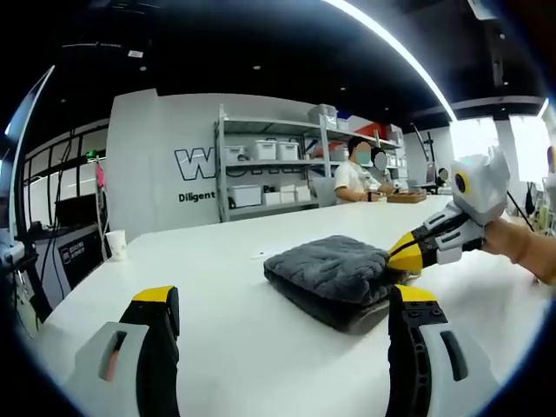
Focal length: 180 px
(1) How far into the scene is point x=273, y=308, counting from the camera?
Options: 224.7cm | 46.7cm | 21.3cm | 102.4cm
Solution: 21.3cm
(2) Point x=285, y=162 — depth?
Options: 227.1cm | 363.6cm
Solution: 227.1cm
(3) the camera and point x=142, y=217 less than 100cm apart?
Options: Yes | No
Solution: No
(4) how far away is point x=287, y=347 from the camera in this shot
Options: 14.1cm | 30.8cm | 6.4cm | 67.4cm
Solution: 14.1cm
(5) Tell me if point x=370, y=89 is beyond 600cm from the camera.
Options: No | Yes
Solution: No
